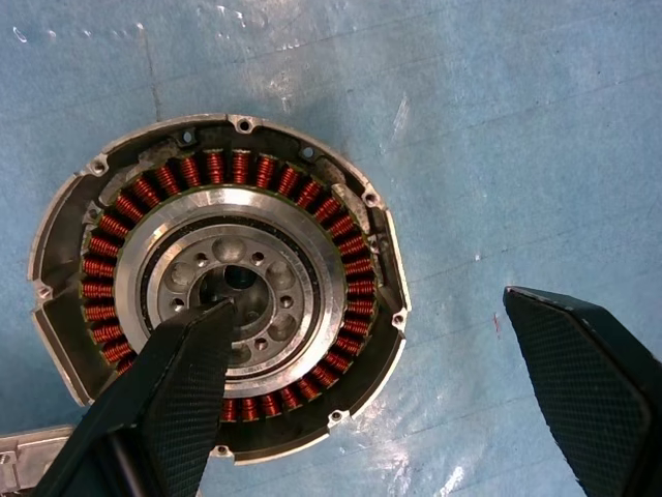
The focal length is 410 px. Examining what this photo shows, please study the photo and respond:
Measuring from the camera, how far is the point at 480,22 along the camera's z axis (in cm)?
12.6

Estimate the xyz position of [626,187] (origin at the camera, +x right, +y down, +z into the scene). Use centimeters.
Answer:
(10.9, -2.3, 14.8)

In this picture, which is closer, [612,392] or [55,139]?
[612,392]

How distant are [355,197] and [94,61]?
8.5cm

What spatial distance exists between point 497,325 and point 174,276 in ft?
0.389

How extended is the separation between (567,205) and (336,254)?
9.2 cm

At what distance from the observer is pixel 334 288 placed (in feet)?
0.387

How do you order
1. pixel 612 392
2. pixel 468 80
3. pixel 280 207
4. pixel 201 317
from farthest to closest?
pixel 468 80 > pixel 280 207 > pixel 201 317 > pixel 612 392

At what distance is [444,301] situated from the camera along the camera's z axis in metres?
0.151

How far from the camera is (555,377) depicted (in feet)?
0.268

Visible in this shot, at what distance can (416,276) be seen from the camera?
14.7 centimetres

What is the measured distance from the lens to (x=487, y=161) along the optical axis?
0.457ft

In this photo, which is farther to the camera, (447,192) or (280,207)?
(447,192)

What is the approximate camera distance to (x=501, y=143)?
0.138 meters

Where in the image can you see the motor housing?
(216, 284)

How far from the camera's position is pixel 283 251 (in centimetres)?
11.2

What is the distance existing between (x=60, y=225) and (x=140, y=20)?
2.45 inches

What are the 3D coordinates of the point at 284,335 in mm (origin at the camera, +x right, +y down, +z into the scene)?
(-14, 26, 122)
